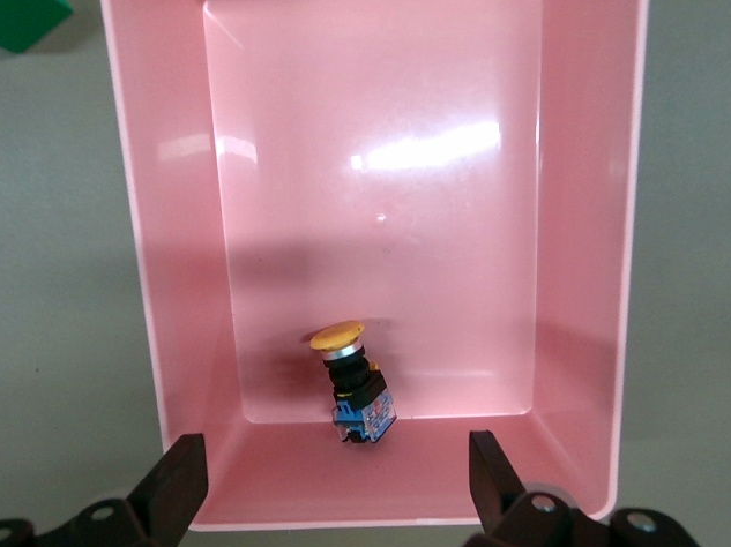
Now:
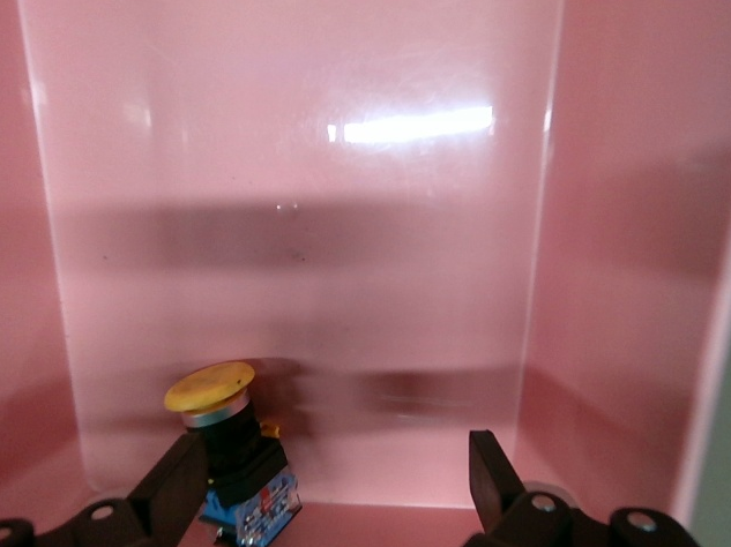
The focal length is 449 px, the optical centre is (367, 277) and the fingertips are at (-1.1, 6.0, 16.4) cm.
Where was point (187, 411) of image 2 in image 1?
[326, 349]
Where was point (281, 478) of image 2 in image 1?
[384, 395]
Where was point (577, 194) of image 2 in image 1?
[558, 196]
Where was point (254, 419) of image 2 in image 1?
[365, 357]
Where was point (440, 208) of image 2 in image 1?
[473, 210]
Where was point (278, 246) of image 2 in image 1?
[374, 245]
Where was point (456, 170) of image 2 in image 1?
[481, 182]
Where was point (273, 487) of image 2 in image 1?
[380, 400]
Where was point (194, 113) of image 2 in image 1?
[317, 163]
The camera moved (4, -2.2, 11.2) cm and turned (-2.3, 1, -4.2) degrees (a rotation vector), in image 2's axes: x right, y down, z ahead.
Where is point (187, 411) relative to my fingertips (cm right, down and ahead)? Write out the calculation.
Same point in image 1: (326, 349)
Lens distortion: small
With the camera's turn undone = (326, 349) rotated by (2.3, -1, 4.2) degrees = (314, 327)
Shift in x = 314 - 187 = 127 px
Pixels from centre = 314 - 367 = -53 px
Depth = (focal length · move right - pixels from centre · move ahead) / shift = (449 · 4 - (-53) · 11.2) / 127 = (1796 - (-593.6)) / 127 = 2389.6 / 127 = 18.8 cm
Right of the camera = (x - centre x) · depth / focal length = (187 - 367) · 18.8 / 449 = -7.5 cm
Down from the camera = (y - centre y) · depth / focal length = (411 - 277) · 18.8 / 449 = 5.6 cm
Offset = (right, down, depth) - fingertips = (-7.5, 5.6, 18.8) - (-1.1, 6.0, 16.4) = (-6.4, -0.4, 2.4) cm
Between the fingers? no
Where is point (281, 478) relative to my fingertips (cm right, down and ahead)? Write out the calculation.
Same point in image 1: (384, 395)
Lens distortion: small
With the camera's turn undone = (384, 395) rotated by (2.3, -1, 4.2) degrees = (368, 377)
Shift in y = 377 - 478 = -101 px
Pixels from centre = 377 - 277 = 100 px
Depth = (focal length · move down - pixels from centre · move ahead) / shift = (449 · (-2.2) - 100 · 11.2) / (-101) = (-987.8 - 1120) / (-101) = -2107.8 / (-101) = 20.9 cm
Right of the camera = (x - centre x) · depth / focal length = (281 - 367) · 20.9 / 449 = -4.0 cm
Down from the camera = (y - centre y) · depth / focal length = (478 - 277) · 20.9 / 449 = 9.4 cm
Offset = (right, down, depth) - fingertips = (-4.0, 9.4, 20.9) - (-1.1, 6.0, 16.4) = (-2.9, 3.4, 4.5) cm
Between the fingers? no
